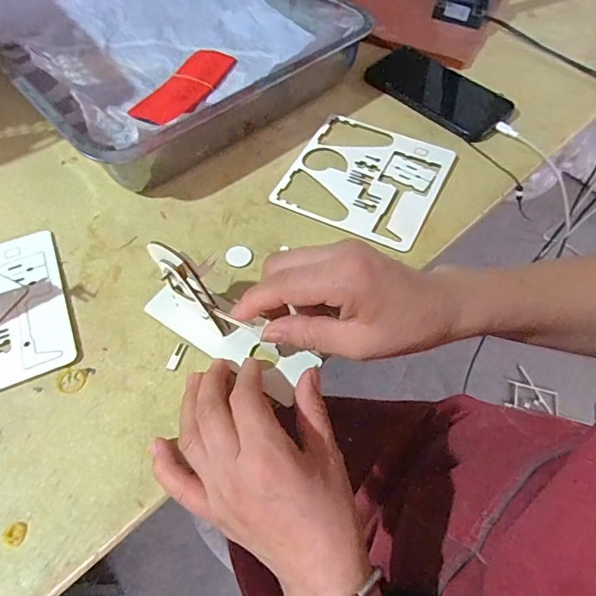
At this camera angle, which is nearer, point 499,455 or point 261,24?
point 499,455

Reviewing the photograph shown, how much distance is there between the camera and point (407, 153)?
47.4 centimetres

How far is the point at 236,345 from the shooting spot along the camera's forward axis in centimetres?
35.7

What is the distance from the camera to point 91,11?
2.018ft

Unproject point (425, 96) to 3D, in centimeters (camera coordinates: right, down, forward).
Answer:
(14.2, -22.6, 51.5)

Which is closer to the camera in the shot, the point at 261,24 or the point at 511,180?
the point at 511,180

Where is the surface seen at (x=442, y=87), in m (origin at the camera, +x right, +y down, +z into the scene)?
(0.163, -0.238, 0.520)

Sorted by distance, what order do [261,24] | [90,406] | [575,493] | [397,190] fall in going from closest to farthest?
[575,493]
[90,406]
[397,190]
[261,24]

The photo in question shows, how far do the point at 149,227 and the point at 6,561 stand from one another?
271 millimetres

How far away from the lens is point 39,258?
40.2 centimetres

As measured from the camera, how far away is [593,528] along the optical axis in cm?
21.7

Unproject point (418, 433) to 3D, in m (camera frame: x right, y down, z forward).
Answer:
(0.134, 0.151, 0.513)

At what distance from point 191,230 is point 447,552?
1.099ft

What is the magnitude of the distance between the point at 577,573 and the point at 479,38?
601mm

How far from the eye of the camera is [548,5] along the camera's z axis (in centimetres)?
65.0

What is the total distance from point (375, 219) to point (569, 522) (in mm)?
280

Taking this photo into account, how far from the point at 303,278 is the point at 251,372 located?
0.084 m

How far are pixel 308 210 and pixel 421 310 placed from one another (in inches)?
7.29

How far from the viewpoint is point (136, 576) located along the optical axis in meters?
0.877

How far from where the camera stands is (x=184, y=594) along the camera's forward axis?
88.0 cm

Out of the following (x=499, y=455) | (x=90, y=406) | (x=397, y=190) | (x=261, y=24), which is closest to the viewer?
(x=90, y=406)

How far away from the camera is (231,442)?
0.920 ft

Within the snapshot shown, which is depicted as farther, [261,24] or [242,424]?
[261,24]
